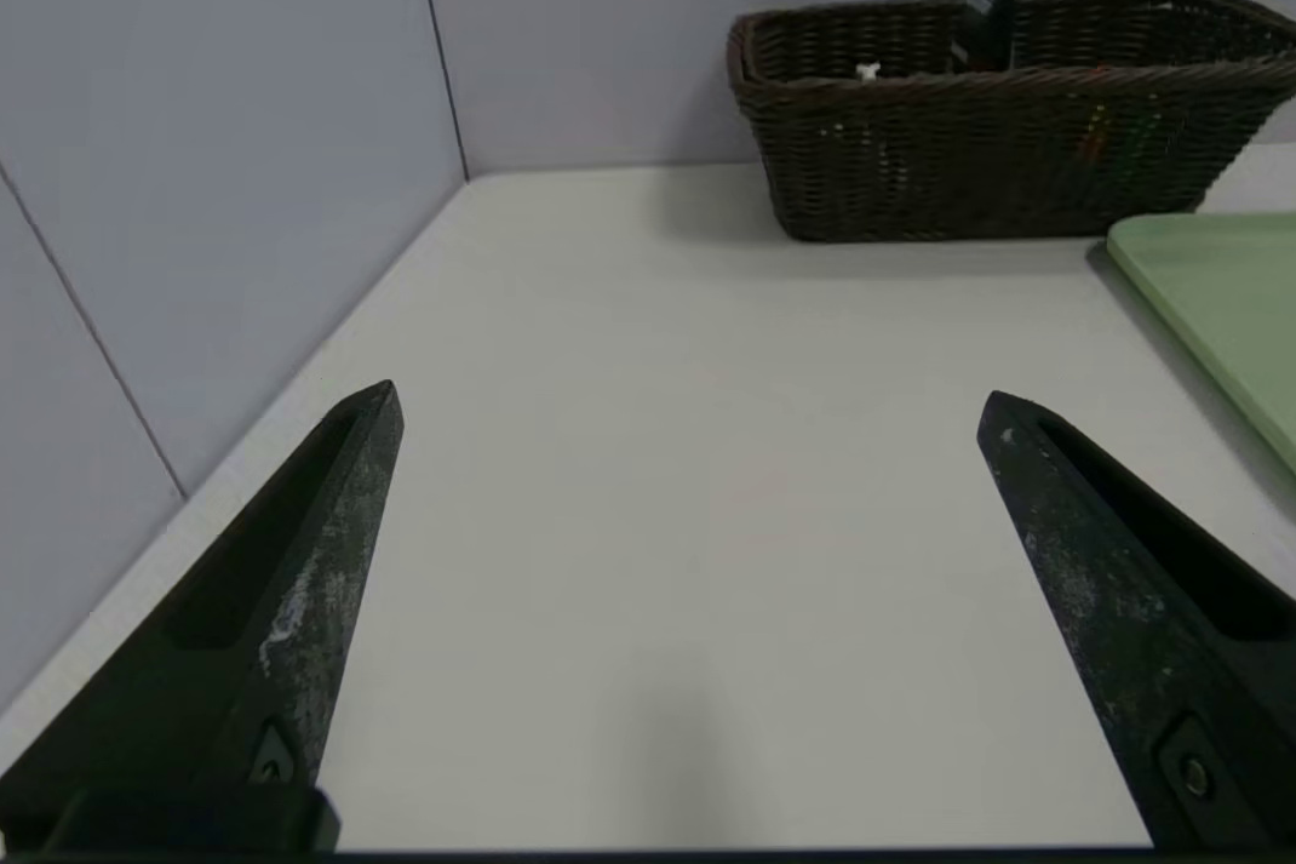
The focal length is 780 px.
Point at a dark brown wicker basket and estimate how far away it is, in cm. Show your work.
Position in the image: (1087, 138)
Endpoints: (751, 122), (1277, 107)
Apparent size = √((1277 - 751)² + (122 - 107)²) = 526 px
Physical size ≈ 25.4 cm
Depth = focal length × physical size / apparent size = 780 × 25.4 / 526 = 37.7 cm
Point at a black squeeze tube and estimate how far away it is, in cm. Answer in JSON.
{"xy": [985, 35], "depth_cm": 51.1}
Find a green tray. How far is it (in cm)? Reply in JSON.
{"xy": [1276, 290], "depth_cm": 38.1}
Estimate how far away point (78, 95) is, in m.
0.275
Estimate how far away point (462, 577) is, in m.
0.277
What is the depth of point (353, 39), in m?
0.462
